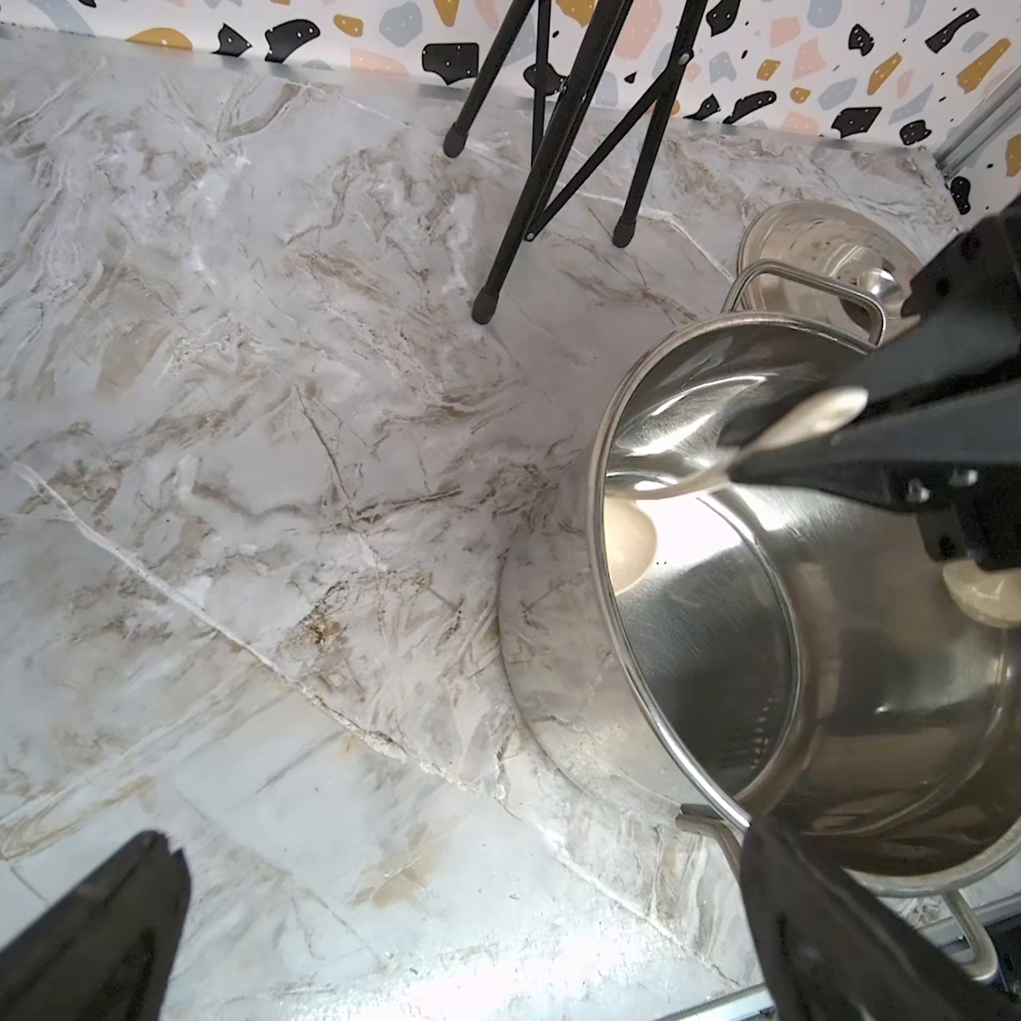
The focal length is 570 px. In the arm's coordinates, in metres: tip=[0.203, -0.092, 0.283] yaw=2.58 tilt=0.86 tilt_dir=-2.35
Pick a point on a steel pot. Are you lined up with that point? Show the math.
Steel pot: at (789, 678)
Spot straight below the gripper: (351, 789)
Offset right in the picture ≈ 0.322 m
Offset up in the picture ≈ 0.070 m
Picture right, in the arm's axes = (cos(yaw), sin(yaw)) = (cos(2.58), sin(2.58)) = (-0.846, 0.533)
Picture up, in the arm's axes = (-sin(yaw), cos(yaw)) = (-0.533, -0.846)
Move = offset right * picture right + offset up * picture up = 0.322 * (-0.846, 0.533) + 0.070 * (-0.533, -0.846) = (-0.310, 0.112) m
Target = tip + move = (0.203, -0.092) + (-0.310, 0.112) = (-0.107, 0.020) m
Distance to move = sqrt((-0.310)^2 + 0.112^2) = 0.330 m
Lined up (within 0.02 m)? 0.330 >= 0.02, so no
